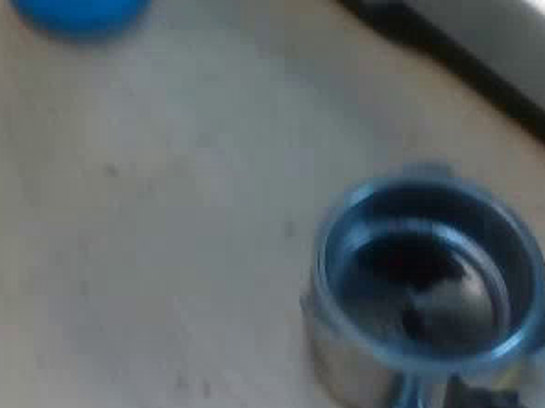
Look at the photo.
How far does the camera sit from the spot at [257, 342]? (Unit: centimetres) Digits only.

32.4

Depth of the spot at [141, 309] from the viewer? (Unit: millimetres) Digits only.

329

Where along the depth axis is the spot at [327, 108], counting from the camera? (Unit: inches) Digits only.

14.5

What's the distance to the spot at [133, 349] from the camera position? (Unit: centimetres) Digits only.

32.3

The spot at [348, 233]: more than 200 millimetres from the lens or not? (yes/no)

yes

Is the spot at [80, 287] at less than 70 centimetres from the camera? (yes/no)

yes

